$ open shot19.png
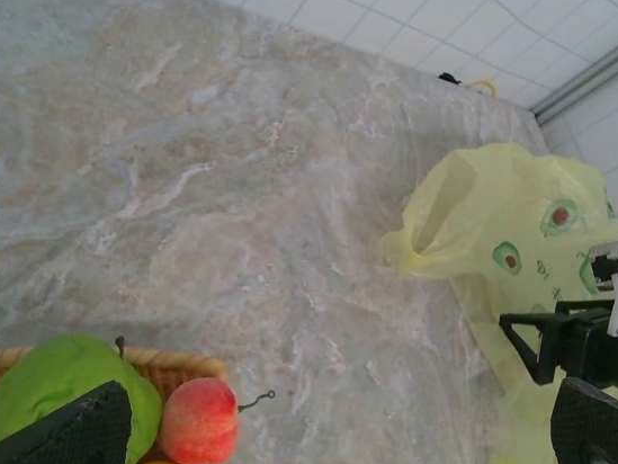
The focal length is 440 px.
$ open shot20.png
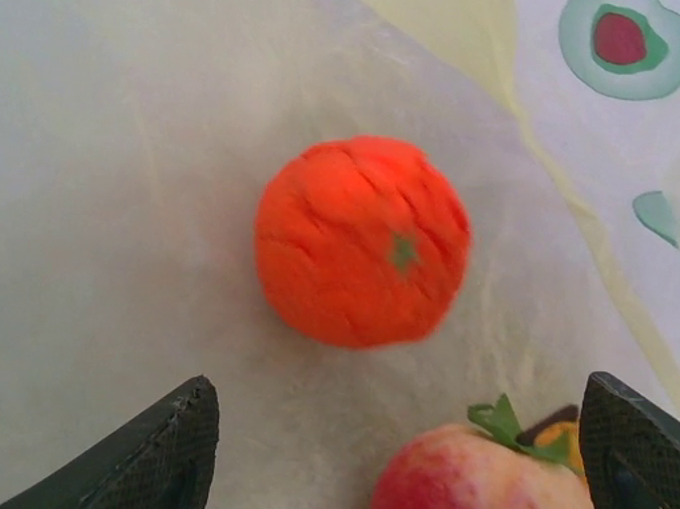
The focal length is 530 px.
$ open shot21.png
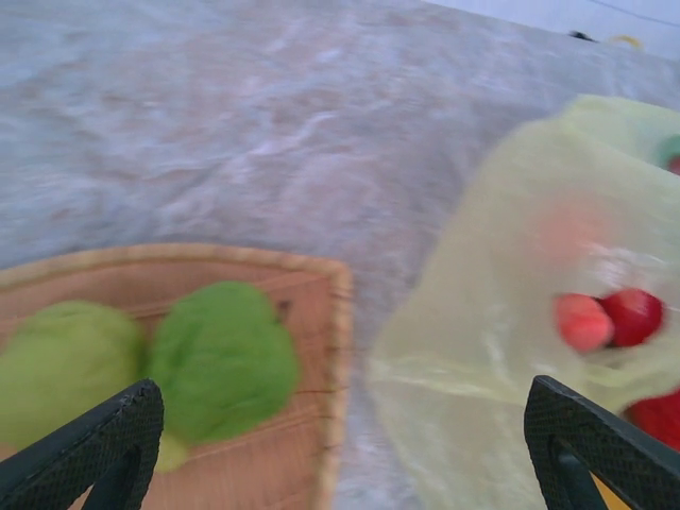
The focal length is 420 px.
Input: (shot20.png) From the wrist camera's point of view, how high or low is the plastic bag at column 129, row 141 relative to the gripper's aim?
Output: Up by 1.0 in.
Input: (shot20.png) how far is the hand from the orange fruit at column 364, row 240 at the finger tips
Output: About 2.0 in.
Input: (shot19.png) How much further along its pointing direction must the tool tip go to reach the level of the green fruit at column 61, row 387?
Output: About 2.4 in.
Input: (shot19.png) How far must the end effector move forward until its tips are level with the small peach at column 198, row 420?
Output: About 3.2 in.
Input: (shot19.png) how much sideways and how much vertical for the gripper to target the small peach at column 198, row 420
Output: Left by 2.7 in, down by 3.8 in.
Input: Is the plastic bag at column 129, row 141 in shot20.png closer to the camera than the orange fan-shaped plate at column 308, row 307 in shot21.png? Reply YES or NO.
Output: YES.
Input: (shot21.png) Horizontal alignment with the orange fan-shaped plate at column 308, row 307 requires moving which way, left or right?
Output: Left.
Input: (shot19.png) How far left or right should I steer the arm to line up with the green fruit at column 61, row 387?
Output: Left by 4.5 in.
